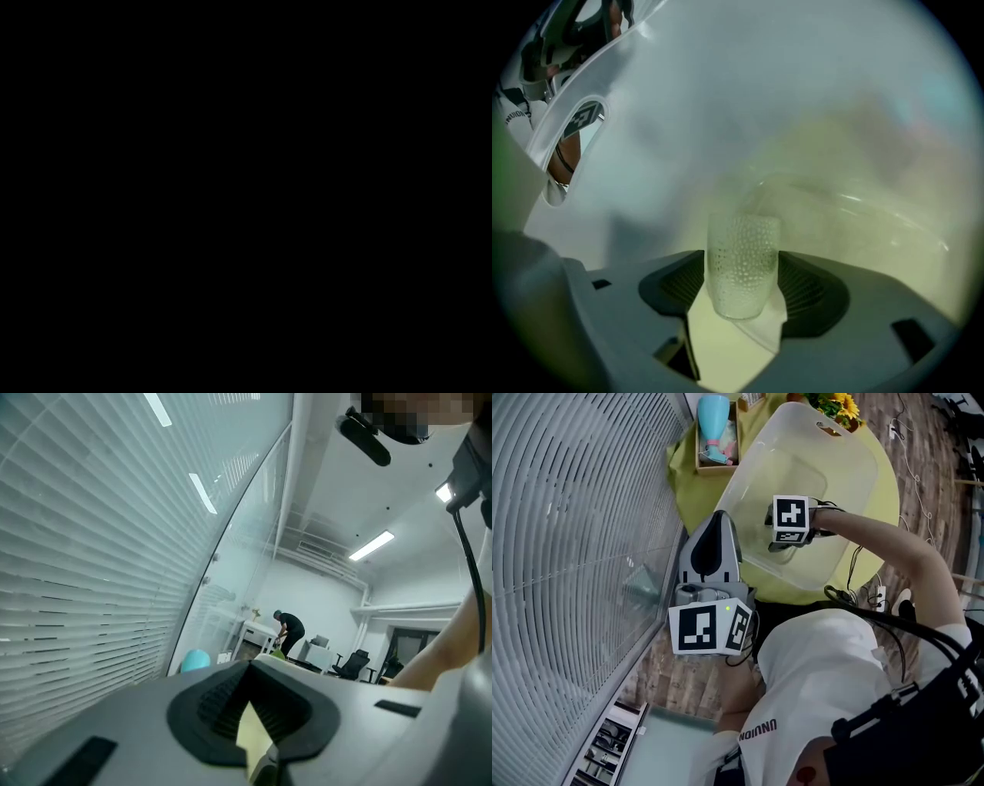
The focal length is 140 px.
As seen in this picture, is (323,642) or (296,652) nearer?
(323,642)

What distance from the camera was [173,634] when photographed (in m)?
0.477

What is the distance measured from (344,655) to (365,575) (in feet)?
7.710

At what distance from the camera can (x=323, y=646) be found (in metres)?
3.235

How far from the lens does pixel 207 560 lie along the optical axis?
50.3 cm

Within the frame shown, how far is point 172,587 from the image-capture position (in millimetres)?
388

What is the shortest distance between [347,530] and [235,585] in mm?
2995

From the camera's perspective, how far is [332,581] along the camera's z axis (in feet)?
12.195

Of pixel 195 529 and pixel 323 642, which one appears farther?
pixel 323 642

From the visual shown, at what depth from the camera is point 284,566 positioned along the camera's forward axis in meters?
3.944

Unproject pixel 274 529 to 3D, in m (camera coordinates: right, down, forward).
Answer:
(0.381, -0.826, 1.823)

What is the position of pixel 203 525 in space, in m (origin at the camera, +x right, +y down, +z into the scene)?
(-0.135, -0.198, 0.412)

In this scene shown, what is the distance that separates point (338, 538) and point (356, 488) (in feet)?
4.950

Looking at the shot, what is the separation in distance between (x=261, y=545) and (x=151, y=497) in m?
1.325

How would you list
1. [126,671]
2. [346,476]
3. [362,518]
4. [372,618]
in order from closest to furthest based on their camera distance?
[126,671] < [346,476] < [362,518] < [372,618]

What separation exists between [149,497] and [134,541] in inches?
3.37

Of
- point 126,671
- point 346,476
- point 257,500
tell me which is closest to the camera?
point 126,671

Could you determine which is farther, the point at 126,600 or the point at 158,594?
the point at 158,594

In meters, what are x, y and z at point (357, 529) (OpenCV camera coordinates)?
(2.309, -1.250, 2.360)

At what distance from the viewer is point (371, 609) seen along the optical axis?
2558 millimetres

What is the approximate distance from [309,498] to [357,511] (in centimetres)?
92.6

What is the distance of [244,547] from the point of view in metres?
0.900

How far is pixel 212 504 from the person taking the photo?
1.335 feet
